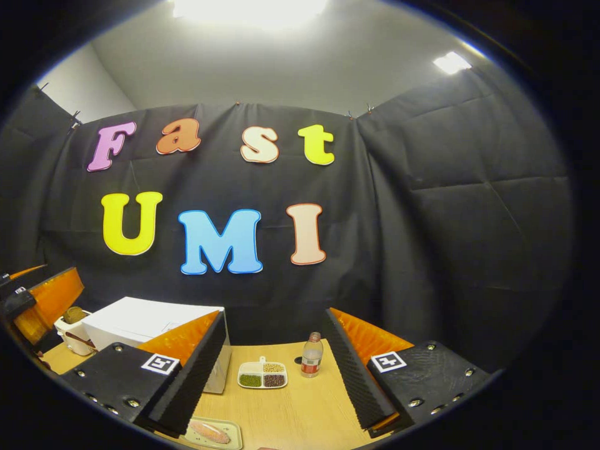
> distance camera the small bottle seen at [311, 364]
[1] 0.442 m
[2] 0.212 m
1
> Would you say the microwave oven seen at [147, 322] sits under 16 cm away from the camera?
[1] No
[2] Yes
1
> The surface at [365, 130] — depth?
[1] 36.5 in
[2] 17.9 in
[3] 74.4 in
1
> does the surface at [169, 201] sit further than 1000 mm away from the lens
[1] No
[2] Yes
1
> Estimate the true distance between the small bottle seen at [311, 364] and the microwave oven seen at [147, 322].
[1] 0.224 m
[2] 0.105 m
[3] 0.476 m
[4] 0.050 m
3
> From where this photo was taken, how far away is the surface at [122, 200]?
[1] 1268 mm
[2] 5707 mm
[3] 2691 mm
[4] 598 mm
4
